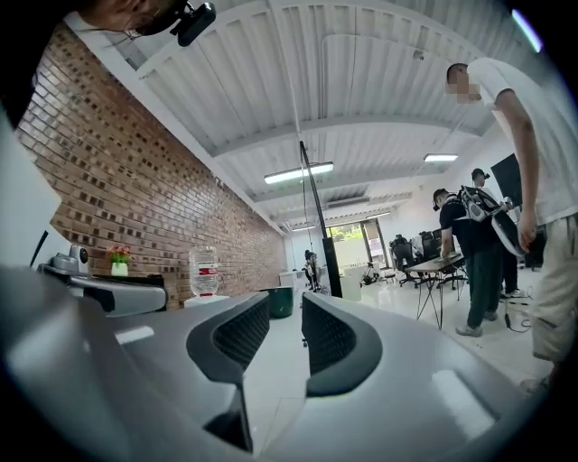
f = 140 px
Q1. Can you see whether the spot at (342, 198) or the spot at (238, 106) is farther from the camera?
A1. spot at (342, 198)

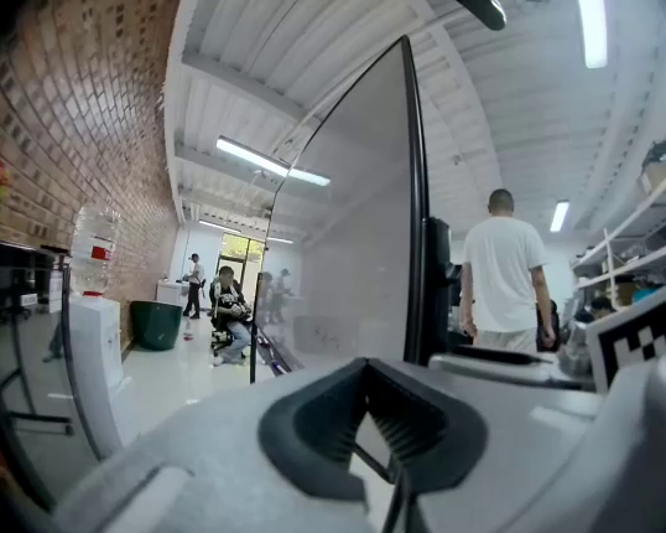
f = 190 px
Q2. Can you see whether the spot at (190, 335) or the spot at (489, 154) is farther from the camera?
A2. spot at (190, 335)

